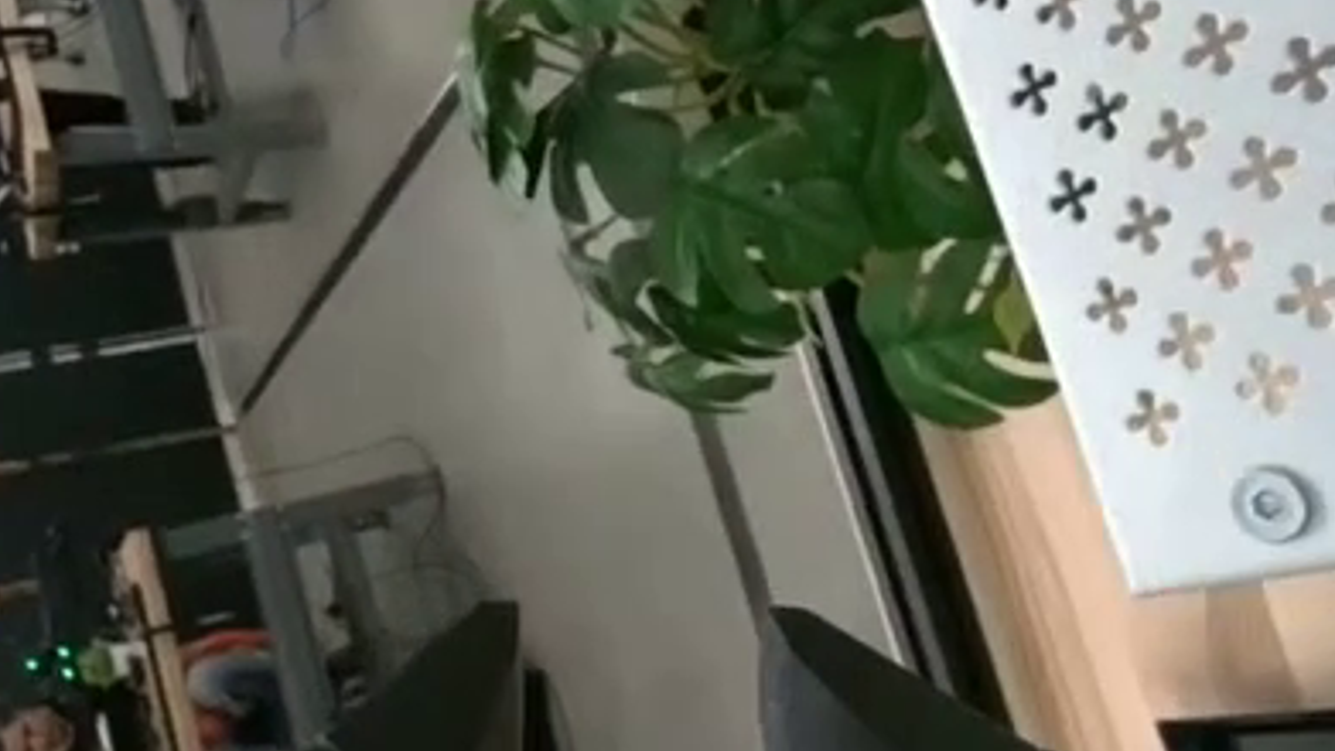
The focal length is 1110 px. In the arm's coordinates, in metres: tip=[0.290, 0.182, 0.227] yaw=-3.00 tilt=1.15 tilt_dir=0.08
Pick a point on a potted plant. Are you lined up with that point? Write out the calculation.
Potted plant: at (759, 124)
Going straight down, the gripper lands at: (1218, 545)
Error right in the picture ≈ -0.155 m
Error up in the picture ≈ 0.055 m
Picture right, in the arm's axes = (cos(yaw), sin(yaw)) = (cos(-3.00), sin(-3.00)) = (-0.990, -0.141)
Picture up, in the arm's axes = (-sin(yaw), cos(yaw)) = (0.141, -0.990)
Move = error right * picture right + error up * picture up = -0.155 * (-0.990, -0.141) + 0.055 * (0.141, -0.990) = (0.161, -0.033) m
New position = tip + move = (0.290, 0.182) + (0.161, -0.033) = (0.451, 0.149) m
Length of the move = sqrt(0.161^2 + (-0.033)^2) = 0.164 m
Lined up (within 0.02 m)? 0.164 >= 0.02, so no
